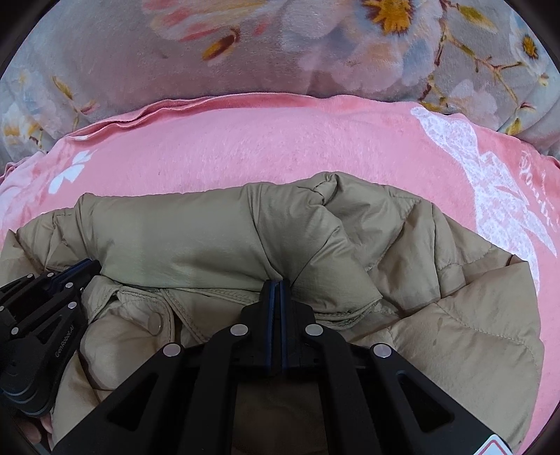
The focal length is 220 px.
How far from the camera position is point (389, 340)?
77mm

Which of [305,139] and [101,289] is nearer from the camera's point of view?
[101,289]

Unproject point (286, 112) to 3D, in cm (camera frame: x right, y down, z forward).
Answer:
(0.5, -13.0, 20.5)

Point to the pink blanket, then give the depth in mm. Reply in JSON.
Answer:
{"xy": [280, 147], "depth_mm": 174}

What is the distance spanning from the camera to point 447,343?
63 mm

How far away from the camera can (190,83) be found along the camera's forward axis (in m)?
0.21

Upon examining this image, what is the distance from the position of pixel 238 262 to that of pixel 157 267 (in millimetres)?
48

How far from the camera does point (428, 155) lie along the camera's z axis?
0.18m

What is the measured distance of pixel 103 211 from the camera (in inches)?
4.69

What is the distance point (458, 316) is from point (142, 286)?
17.0cm

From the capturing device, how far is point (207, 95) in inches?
9.28

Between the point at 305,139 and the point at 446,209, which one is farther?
the point at 305,139

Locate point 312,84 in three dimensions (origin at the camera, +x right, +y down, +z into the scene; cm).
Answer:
(4.0, -19.1, 22.7)

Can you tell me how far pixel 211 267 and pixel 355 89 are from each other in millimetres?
282

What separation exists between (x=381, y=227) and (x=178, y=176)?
16.4 centimetres

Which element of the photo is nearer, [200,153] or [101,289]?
[101,289]

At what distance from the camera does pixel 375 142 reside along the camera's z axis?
0.592 ft

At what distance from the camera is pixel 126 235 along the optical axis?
0.11 metres
